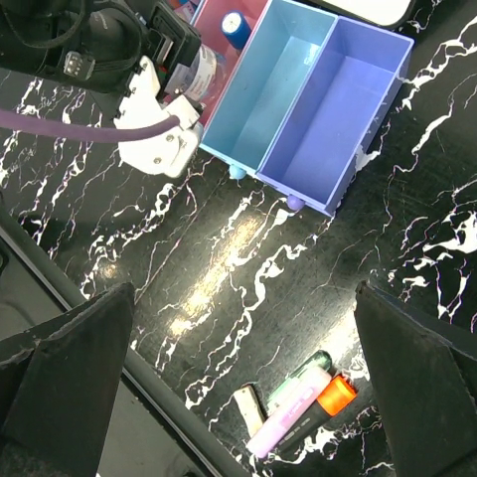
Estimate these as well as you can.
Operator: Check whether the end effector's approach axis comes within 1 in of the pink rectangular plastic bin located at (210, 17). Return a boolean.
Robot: false
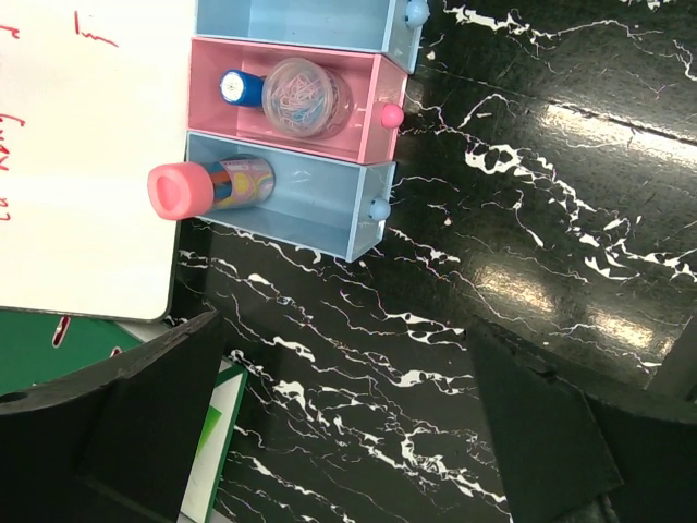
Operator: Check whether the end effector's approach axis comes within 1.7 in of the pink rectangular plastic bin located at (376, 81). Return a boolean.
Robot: true
